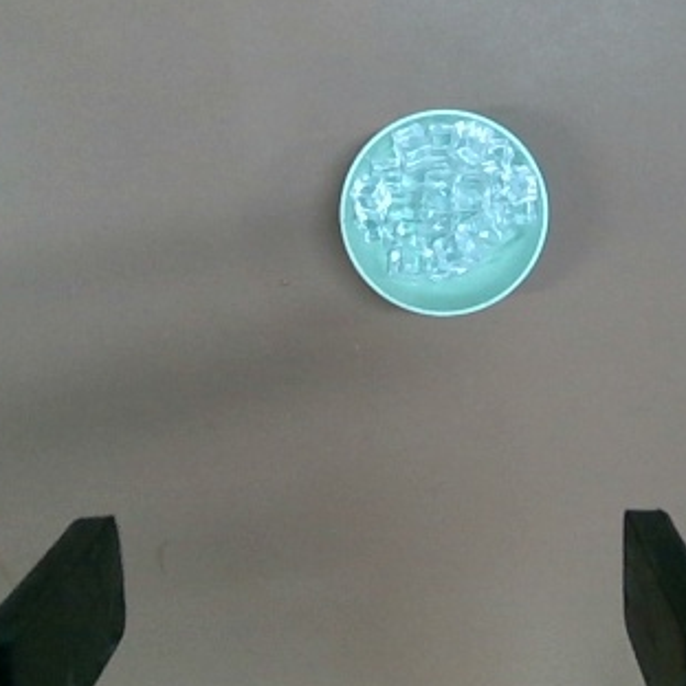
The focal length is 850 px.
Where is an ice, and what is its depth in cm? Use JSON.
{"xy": [443, 198], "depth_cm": 56.4}
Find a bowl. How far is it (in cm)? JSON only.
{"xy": [359, 242], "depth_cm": 55.6}
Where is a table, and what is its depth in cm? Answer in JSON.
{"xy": [370, 577], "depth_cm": 64.1}
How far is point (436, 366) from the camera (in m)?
0.618
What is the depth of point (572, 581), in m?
0.642
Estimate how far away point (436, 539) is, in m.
0.637
